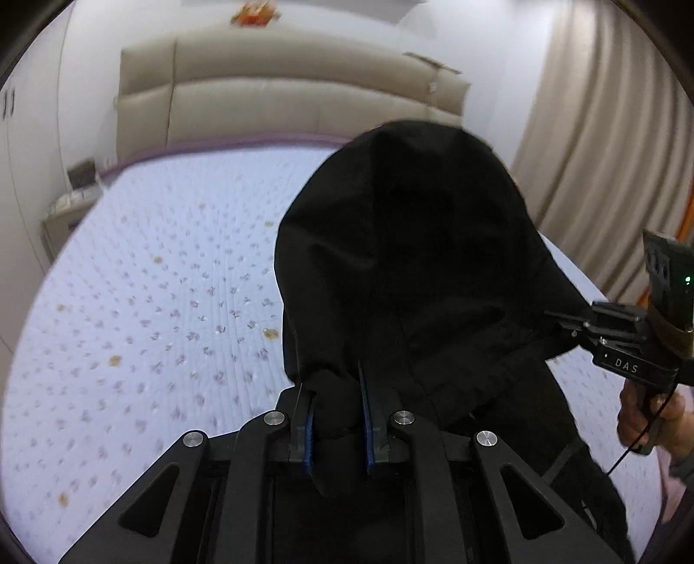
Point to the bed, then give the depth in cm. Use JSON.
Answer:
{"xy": [165, 303], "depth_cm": 32.5}

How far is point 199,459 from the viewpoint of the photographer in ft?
0.179

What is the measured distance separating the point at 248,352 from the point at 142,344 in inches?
5.77

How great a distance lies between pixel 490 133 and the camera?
1477 mm

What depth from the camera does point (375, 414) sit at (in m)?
0.081

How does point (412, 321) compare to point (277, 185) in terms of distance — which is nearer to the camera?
point (412, 321)

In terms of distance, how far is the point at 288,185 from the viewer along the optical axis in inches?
27.66

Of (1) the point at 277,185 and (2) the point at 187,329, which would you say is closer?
(2) the point at 187,329

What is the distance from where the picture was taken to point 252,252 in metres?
0.445

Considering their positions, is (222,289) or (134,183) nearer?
(222,289)

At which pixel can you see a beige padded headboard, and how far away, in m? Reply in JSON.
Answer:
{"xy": [278, 100], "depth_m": 0.873}

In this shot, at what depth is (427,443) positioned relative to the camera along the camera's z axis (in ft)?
0.209

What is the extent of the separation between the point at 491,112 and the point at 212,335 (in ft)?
7.062

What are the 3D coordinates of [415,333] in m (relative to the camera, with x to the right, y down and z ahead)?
(0.053, 0.027, 0.185)

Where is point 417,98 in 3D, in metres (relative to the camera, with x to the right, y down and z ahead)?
(0.390, -1.015, 1.060)

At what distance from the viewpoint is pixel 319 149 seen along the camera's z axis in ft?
3.394

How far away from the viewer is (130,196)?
1.838ft

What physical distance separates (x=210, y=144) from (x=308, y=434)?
117.0cm

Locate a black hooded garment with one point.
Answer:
(417,269)

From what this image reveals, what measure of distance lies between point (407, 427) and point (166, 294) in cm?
38.9
